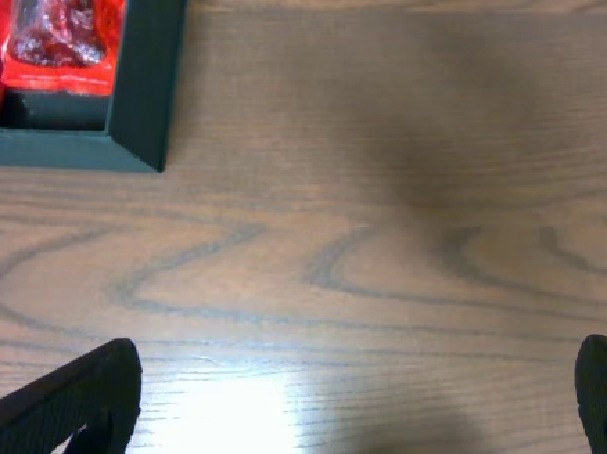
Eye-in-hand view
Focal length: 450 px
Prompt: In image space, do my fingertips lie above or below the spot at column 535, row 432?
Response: above

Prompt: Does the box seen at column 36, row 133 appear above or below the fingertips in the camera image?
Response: above

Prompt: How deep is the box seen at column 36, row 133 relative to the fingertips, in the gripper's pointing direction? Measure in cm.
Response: 17.7 centimetres

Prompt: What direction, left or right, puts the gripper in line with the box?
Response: left

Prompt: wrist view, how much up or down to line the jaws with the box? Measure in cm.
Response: up: 0.4 centimetres

